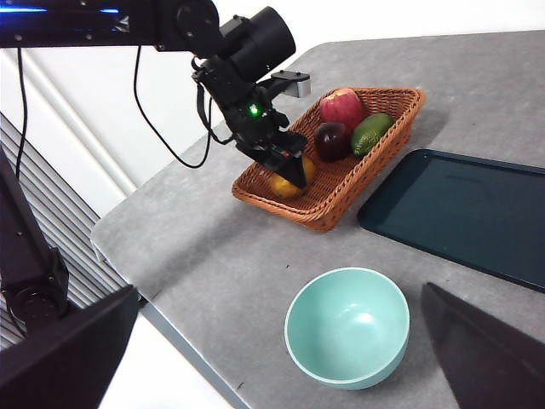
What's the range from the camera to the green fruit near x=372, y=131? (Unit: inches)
22.3
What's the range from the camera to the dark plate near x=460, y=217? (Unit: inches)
18.1
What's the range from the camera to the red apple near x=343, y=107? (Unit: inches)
24.5
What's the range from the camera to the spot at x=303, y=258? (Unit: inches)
20.3
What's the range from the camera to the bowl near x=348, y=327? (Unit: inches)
15.8
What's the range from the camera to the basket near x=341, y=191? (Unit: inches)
19.3
